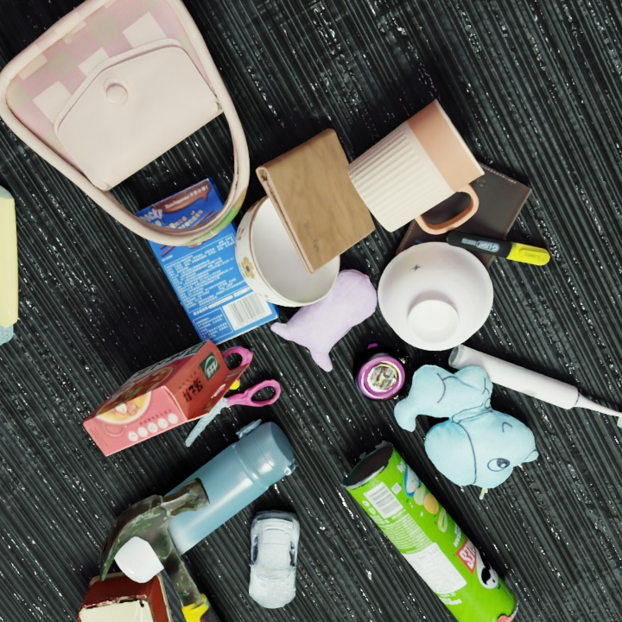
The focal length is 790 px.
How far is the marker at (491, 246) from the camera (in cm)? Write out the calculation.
Edge pixels: (446, 237), (550, 259)
Physical size across the view ≈ 10.7 cm
Size in the image = √((550 - 446)² + (259 - 237)²) = 106 px
Distance = focal length × physical size / size in the image = 790 × 10.7 / 106 = 79.7 cm
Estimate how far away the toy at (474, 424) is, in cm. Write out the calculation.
Edge pixels: (417, 368), (504, 482)
Physical size across the view ≈ 15.2 cm
Size in the image = √((504 - 417)² + (482 - 368)²) = 143 px
Distance = focal length × physical size / size in the image = 790 × 15.2 / 143 = 84.0 cm
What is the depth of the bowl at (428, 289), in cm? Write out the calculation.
Edge pixels: (377, 295), (494, 295)
Physical size across the view ≈ 11.7 cm
Size in the image = 494 - 377 = 117 px
Distance = focal length × physical size / size in the image = 790 × 11.7 / 117 = 79.0 cm
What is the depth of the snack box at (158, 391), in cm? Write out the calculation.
Edge pixels: (86, 431), (252, 354)
Physical size across the view ≈ 18.0 cm
Size in the image = √((252 - 86)² + (431 - 354)²) = 183 px
Distance = focal length × physical size / size in the image = 790 × 18.0 / 183 = 77.7 cm
